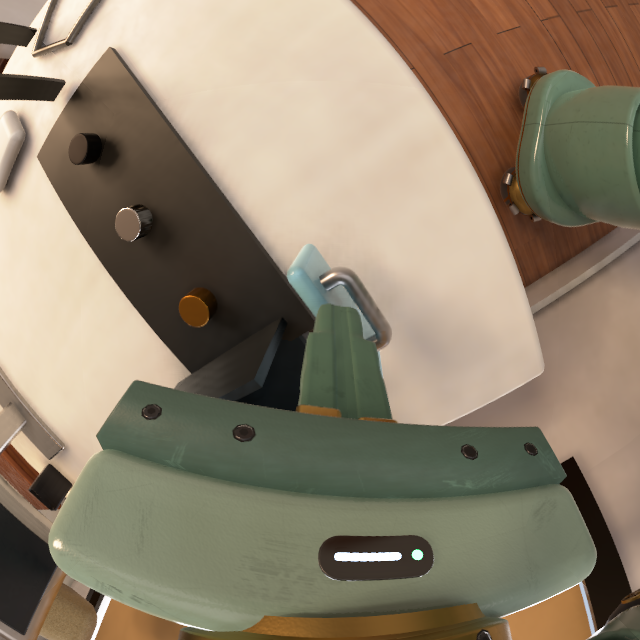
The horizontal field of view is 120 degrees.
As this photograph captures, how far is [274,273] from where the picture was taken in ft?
0.747

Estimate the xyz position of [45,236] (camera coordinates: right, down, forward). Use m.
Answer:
(-0.310, -0.094, 0.236)

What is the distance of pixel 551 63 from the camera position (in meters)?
0.559

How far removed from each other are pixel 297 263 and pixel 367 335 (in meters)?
0.071

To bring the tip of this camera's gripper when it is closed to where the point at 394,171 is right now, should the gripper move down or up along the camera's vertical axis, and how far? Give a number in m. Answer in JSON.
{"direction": "up", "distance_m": 0.106}

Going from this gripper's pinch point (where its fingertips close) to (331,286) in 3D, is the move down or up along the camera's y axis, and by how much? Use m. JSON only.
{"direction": "up", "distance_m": 0.019}

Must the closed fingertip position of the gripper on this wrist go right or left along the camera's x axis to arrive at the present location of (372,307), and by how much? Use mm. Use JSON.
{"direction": "right", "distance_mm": 21}

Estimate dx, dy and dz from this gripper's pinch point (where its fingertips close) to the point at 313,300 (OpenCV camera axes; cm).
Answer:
(-1.1, -1.1, -0.2)

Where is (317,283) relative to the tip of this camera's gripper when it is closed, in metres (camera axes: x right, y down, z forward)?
(-0.009, -0.020, 0.004)

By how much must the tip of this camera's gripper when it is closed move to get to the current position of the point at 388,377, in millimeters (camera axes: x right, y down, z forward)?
(55, 51, 118)

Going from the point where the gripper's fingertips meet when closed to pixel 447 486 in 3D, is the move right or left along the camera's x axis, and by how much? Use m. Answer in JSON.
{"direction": "right", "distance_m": 0.018}

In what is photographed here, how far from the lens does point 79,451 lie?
1.433ft

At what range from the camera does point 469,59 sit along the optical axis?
2.060ft

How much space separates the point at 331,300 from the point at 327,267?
0.038 m

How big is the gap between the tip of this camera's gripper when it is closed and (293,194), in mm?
110

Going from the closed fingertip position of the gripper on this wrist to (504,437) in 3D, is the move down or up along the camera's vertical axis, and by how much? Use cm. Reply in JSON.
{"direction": "down", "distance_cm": 2.9}

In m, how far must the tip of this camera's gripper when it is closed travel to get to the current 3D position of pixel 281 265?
0.099

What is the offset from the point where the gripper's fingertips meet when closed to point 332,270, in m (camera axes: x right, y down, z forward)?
(-0.001, -0.028, 0.009)

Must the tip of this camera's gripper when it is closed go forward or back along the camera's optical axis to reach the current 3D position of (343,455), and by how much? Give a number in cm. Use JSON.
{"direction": "back", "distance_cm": 9.6}

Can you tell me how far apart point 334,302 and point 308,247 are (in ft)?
0.139
